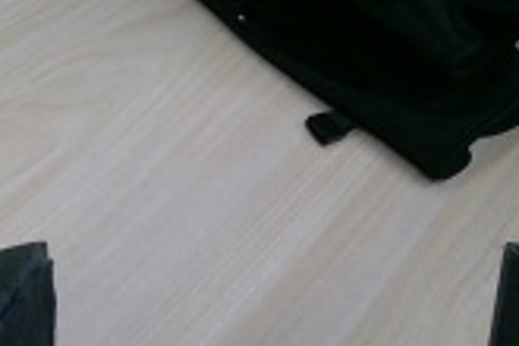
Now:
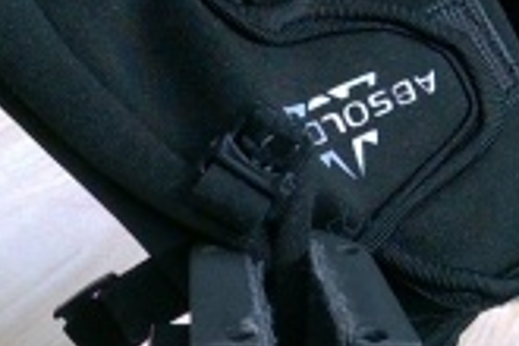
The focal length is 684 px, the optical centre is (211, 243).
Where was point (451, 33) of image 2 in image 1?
moved
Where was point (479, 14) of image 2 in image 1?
moved
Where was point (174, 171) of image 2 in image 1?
moved
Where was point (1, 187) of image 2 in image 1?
out of view
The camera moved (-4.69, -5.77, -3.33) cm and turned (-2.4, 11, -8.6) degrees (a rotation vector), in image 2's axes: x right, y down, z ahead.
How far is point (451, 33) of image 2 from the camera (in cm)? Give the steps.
In image 1: it moved, so can't triangulate
Estimated depth ≈ 12.7 cm
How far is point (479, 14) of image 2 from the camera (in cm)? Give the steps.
In image 1: it moved, so can't triangulate
Estimated depth ≈ 13.7 cm
